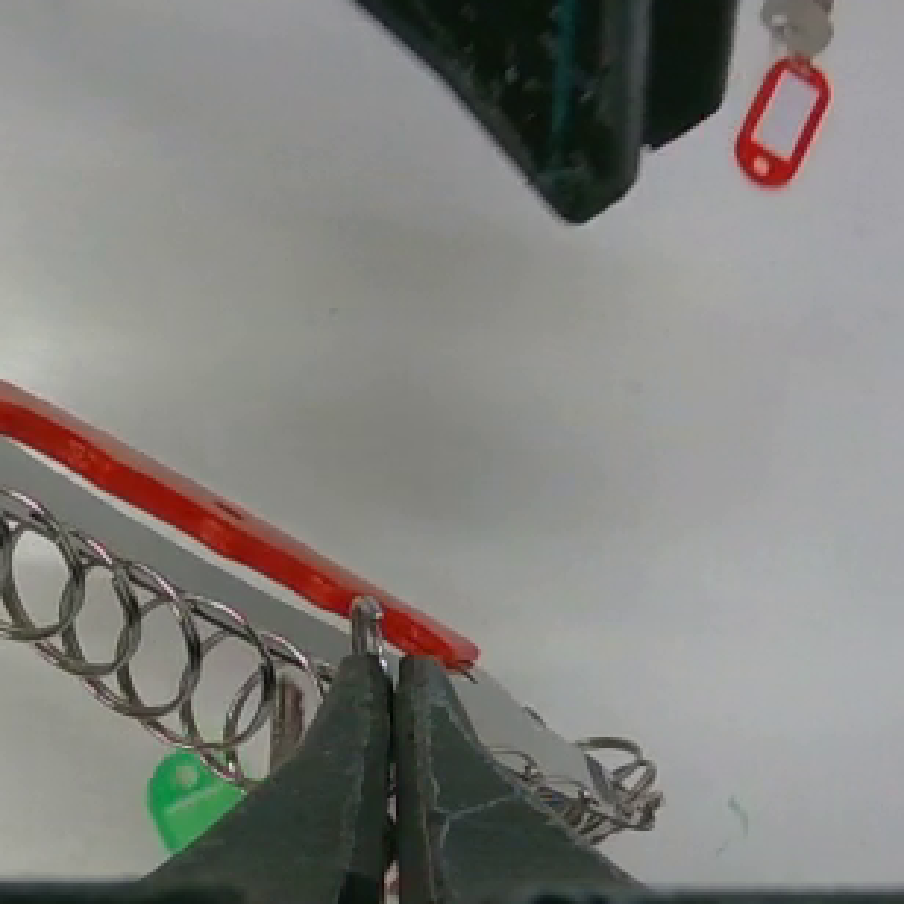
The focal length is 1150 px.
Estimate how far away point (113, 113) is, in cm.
29.8
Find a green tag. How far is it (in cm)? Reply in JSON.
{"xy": [192, 799], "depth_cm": 27.5}
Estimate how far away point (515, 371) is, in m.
0.321
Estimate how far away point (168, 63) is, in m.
0.305
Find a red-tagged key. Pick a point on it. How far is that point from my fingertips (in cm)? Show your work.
Where the fingertips would meet: pixel (396, 676), depth ~ 14.9 cm
Red-tagged key: pixel (793, 101), depth ~ 36.6 cm
Ahead = object depth - fingertip depth = 36.6 - 14.9 = 21.7 cm
Right of the fingertips ~ 12.5 cm
Down from the fingertips ~ -16.0 cm
Total distance = sqrt(ahead**2 + right**2 + down**2) = sqrt(21.7**2 + 12.5**2 + (-16.0)**2) = 29.7 cm
